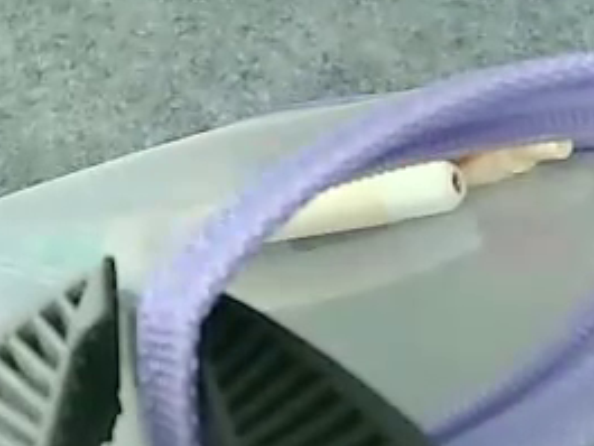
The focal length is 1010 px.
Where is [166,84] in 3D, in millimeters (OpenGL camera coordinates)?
(-43, 46, -334)

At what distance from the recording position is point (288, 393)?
11.0 centimetres

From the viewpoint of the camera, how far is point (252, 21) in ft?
1.148

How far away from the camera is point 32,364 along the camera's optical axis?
10.8cm

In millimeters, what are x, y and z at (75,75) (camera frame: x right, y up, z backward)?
(-73, 49, -328)

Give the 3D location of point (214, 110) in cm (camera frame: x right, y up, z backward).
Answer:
(-2.7, 3.7, -33.3)

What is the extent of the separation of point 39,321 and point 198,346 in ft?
0.061

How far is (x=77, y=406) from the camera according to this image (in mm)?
106

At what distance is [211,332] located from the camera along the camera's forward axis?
122 mm

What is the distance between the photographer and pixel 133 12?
341mm

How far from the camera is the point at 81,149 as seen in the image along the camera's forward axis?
12.56 inches

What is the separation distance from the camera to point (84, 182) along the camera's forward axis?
0.309 metres

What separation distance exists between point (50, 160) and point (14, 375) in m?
0.218

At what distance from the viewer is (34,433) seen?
0.097 meters
